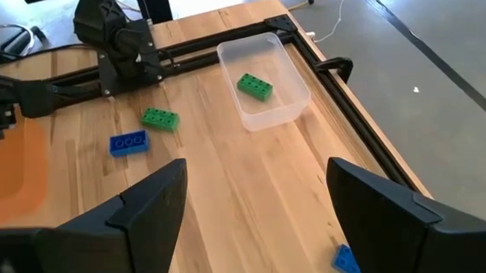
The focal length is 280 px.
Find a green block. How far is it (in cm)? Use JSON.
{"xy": [252, 86], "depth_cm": 56.3}
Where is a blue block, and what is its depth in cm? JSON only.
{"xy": [128, 143], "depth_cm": 50.1}
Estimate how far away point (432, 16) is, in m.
2.11
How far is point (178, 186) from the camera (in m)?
0.09
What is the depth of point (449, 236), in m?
0.05
